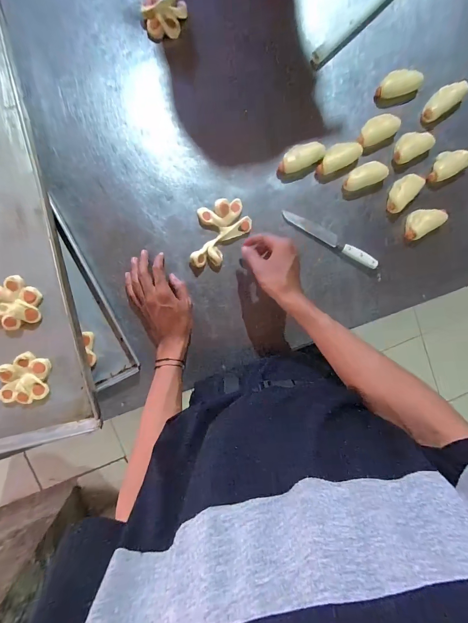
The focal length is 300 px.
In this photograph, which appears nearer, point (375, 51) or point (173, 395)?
point (173, 395)

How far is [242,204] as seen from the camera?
565 millimetres

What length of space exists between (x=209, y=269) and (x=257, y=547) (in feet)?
1.403

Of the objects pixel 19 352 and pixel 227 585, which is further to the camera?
pixel 19 352

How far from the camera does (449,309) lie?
183.9 centimetres

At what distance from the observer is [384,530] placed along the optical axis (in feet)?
0.672

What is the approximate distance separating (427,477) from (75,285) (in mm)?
561

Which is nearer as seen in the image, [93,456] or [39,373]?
[39,373]

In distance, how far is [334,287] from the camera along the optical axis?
0.590 metres

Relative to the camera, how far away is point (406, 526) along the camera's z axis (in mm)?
207

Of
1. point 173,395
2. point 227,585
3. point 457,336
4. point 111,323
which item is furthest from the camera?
point 457,336

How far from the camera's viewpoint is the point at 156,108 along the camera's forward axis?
0.535 metres

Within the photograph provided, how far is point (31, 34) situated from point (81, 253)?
0.381 meters

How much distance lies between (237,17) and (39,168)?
445 mm

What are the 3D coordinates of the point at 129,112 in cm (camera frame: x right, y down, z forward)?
(-18.9, -35.8, 53.2)

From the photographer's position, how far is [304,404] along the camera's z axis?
0.379 meters

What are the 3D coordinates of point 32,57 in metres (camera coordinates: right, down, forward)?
(-0.346, -0.437, 0.507)

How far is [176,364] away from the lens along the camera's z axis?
1.611ft

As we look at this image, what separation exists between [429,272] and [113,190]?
64.4 cm

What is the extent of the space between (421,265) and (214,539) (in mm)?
624

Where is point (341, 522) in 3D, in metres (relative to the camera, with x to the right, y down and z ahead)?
(0.079, 0.155, 0.217)

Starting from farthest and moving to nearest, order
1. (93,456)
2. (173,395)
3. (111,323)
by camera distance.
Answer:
(93,456) > (111,323) > (173,395)

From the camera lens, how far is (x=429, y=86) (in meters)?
0.570
